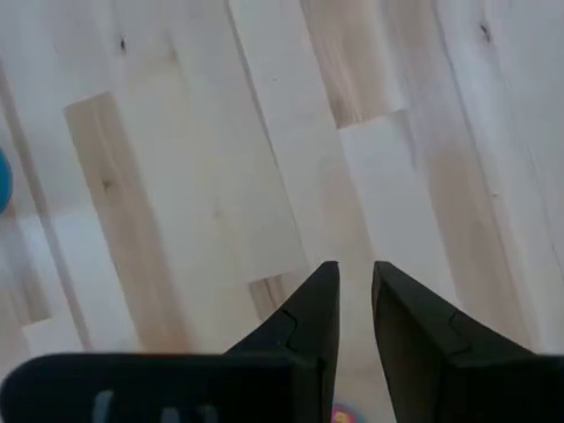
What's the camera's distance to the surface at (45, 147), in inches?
11.1 in.
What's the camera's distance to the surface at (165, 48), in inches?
10.2 in.
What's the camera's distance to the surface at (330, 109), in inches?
9.4 in.
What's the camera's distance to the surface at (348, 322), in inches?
9.7 in.
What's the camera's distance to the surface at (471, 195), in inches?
8.9 in.
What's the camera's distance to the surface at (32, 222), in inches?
11.3 in.
